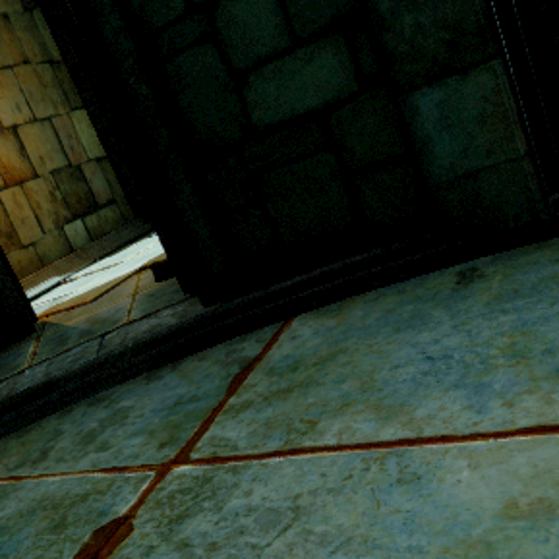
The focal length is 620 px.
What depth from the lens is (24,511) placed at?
2.04m

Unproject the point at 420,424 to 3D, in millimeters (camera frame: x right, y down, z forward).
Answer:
(366, 393, 1695)

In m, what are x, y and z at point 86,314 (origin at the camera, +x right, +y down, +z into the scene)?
(-1.59, 0.29, 4.86)

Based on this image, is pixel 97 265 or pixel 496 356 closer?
pixel 496 356

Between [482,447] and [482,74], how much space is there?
163 centimetres

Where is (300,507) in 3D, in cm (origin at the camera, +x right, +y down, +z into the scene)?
(4, 57, 152)

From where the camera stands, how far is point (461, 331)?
2.15 metres

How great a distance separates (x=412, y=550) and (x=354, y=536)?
0.14 m

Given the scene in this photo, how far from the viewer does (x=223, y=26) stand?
2.90 metres

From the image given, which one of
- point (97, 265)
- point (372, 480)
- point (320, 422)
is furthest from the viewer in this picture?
point (97, 265)

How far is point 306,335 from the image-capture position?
8.76 feet

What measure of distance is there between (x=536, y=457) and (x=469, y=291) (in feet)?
3.70

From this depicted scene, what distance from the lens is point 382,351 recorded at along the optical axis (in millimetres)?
2237

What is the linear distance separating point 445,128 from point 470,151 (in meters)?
0.14

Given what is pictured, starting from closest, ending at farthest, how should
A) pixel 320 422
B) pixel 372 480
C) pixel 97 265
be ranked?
pixel 372 480 → pixel 320 422 → pixel 97 265

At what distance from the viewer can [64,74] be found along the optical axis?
29.5 ft

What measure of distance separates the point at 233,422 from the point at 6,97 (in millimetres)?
7314

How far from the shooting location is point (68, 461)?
7.60 ft

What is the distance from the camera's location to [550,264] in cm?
243

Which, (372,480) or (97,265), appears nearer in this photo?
(372,480)

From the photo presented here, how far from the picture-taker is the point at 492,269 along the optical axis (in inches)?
102

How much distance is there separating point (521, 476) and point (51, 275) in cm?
714
